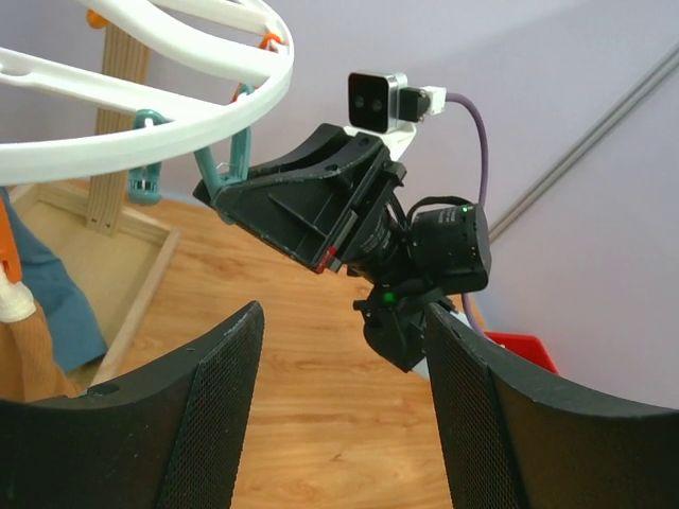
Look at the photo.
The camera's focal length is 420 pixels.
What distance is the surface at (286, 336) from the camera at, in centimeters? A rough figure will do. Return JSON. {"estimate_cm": 74}
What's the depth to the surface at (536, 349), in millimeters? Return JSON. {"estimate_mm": 987}
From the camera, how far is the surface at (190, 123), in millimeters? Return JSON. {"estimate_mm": 161}
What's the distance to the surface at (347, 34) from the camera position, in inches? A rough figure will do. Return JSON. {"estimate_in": 26}
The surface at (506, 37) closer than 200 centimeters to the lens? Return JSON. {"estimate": true}
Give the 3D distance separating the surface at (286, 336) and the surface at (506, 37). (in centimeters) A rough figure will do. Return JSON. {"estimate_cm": 66}
